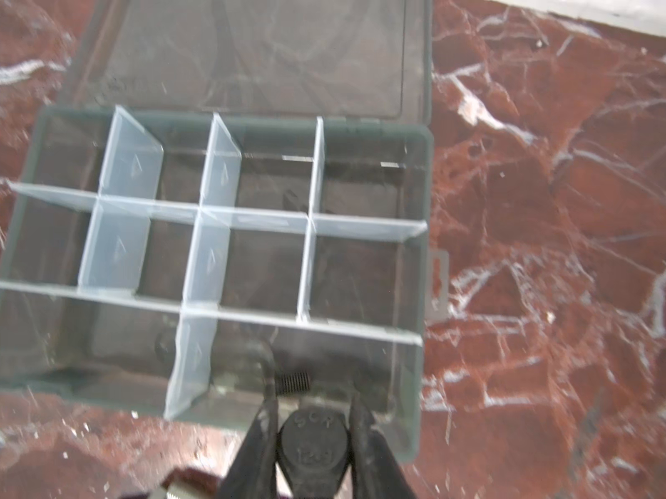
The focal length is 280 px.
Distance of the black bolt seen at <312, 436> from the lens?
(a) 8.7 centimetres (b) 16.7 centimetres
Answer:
(a) 8.7 centimetres
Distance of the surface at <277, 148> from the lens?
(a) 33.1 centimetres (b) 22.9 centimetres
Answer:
(b) 22.9 centimetres
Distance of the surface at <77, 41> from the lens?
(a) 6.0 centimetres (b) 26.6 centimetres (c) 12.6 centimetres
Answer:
(b) 26.6 centimetres
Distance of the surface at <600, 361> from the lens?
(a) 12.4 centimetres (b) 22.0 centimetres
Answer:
(b) 22.0 centimetres
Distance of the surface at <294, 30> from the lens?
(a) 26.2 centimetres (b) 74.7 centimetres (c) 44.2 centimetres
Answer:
(a) 26.2 centimetres
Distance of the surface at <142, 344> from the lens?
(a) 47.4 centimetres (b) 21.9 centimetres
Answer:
(b) 21.9 centimetres
